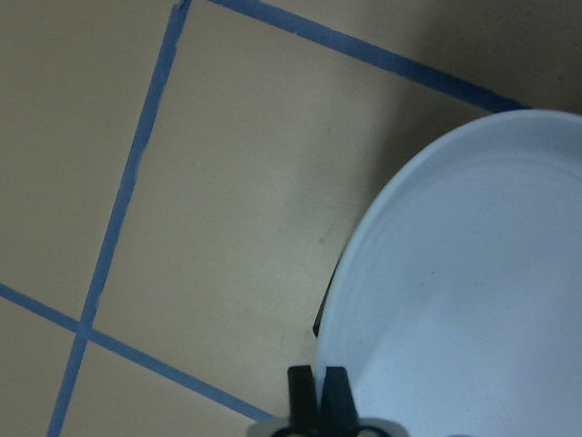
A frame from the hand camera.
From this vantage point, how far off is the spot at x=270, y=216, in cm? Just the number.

29.5

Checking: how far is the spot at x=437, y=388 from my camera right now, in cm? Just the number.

20.4

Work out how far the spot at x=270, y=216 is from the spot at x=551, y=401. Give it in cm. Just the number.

16.8

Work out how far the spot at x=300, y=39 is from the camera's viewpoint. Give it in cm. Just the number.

27.3

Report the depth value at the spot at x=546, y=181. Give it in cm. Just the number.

19.5

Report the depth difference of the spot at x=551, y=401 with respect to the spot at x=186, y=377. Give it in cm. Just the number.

-11.7

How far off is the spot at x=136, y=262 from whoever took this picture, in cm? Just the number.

31.8

